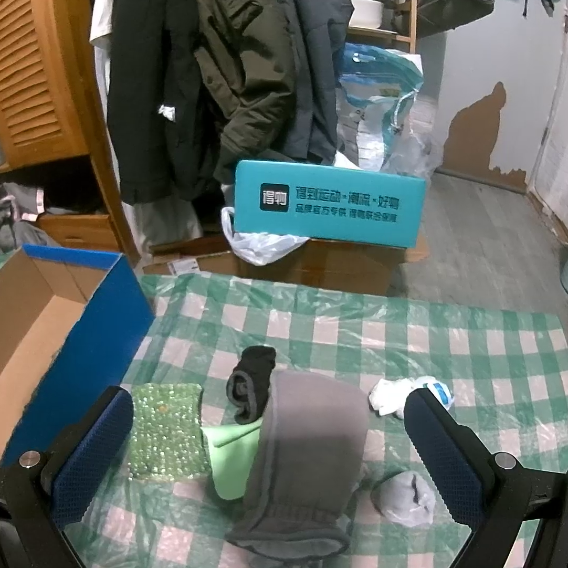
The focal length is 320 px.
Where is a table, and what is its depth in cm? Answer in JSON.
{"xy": [493, 337], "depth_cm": 36.0}
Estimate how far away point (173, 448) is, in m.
0.289
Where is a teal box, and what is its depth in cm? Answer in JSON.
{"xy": [326, 209], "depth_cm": 55.3}
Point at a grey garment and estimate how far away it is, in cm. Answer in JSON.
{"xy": [304, 464], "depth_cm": 22.7}
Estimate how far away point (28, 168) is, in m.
0.867
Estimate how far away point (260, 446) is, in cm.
27.6
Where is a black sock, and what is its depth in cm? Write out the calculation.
Pixel: (253, 381)
Opposite edges: (227, 380), (269, 388)
Apparent span = √((269 − 227)² + (388 − 380)²) = 43 px
Real span ≈ 4.3 cm
Distance = focal length × real span / apparent span = 320 × 4.3 / 43 = 32.0 cm
